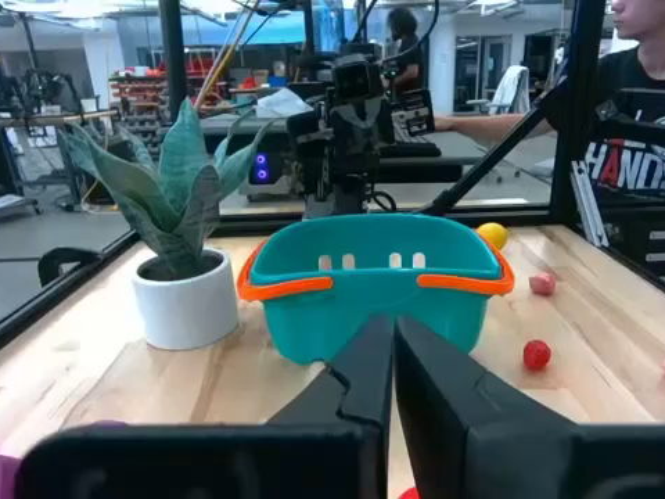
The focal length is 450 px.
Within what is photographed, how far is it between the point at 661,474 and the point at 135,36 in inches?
204.36

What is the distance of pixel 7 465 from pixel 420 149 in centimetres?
99.8

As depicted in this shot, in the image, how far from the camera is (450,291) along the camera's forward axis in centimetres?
35.7

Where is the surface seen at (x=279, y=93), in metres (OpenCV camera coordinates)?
(-0.150, -0.443, 1.287)

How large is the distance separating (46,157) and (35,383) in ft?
14.198

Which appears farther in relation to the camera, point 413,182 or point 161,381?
point 413,182

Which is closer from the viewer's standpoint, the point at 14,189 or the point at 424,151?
the point at 424,151

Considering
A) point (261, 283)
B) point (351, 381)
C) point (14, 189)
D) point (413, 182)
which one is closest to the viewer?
point (351, 381)

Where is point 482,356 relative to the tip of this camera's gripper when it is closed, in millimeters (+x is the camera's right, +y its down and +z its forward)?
(132, 84, 320)

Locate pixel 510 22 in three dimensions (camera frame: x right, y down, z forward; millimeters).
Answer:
(1575, -2001, 3893)

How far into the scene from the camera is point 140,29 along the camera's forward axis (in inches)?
172.19

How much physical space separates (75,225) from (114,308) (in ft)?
10.880

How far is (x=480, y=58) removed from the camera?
13.128 feet

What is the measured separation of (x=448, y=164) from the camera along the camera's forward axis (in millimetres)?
1007

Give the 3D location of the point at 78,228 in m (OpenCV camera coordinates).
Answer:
(-1.874, -0.158, 3.374)

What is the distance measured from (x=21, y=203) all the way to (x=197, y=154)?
13.140 feet

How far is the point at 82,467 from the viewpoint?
3.6 centimetres

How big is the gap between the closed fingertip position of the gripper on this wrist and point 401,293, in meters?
0.254

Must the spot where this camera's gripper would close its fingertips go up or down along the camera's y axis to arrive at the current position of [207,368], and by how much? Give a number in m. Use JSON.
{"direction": "down", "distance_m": 0.092}

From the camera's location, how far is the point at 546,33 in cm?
392.3

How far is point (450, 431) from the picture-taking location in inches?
2.44

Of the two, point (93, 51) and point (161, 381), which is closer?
point (161, 381)

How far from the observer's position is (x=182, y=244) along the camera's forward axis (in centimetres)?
45.5

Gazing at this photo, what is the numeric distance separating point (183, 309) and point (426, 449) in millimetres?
407

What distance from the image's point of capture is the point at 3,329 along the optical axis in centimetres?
48.6

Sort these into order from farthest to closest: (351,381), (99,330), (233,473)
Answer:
(99,330) > (351,381) > (233,473)

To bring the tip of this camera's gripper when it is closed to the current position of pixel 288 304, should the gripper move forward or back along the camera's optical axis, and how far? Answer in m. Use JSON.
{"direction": "forward", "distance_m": 0.270}
